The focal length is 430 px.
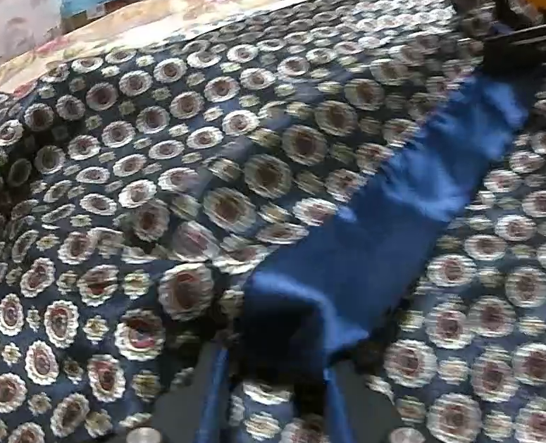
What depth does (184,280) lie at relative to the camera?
0.397 feet

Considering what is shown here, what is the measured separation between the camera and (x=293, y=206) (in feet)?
0.546

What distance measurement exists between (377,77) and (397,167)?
61 mm

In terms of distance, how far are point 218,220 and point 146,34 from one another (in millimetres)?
1043

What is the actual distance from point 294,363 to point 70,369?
6.9 cm

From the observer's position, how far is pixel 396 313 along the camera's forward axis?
13.3 centimetres

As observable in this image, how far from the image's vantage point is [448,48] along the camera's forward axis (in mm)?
222

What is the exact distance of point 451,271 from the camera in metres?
0.141

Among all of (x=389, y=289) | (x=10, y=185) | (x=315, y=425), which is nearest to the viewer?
(x=315, y=425)

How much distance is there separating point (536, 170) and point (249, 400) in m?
0.159

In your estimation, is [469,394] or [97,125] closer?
[469,394]

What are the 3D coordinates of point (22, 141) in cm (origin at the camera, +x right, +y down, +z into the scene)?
(-11.9, -4.0, 17.9)

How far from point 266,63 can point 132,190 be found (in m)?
0.102

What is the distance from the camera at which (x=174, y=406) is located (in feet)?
0.289

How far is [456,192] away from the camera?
0.538ft

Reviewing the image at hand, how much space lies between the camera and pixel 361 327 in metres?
0.123

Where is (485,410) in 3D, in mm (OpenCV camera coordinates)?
(62, 55, 107)

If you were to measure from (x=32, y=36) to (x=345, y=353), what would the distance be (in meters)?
2.005

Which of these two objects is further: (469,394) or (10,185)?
(10,185)

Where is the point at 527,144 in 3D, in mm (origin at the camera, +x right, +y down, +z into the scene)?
(125, -40, 185)

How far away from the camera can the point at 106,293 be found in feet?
0.415

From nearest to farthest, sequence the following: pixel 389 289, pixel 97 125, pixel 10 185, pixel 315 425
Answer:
pixel 315 425, pixel 389 289, pixel 10 185, pixel 97 125

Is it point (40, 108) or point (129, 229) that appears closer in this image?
point (129, 229)
